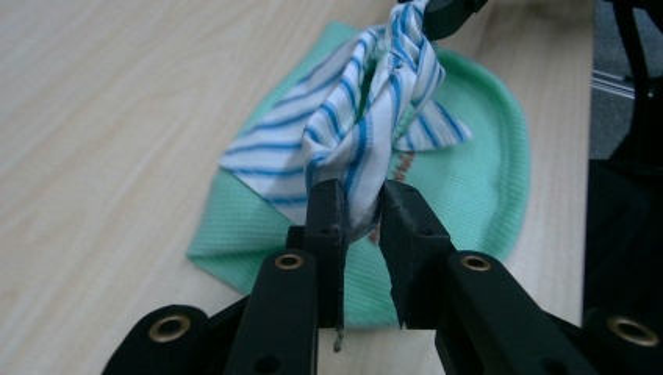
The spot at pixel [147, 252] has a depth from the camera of 16.1 cm.
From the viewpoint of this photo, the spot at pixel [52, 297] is 15.0 cm away.
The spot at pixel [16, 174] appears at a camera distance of 18.0 cm.
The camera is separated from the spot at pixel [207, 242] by 16.0 cm.
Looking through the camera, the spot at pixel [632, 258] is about 25.1 cm away.
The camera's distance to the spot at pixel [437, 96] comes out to 21.3 cm.
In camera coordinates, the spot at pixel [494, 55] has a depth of 23.3 cm.
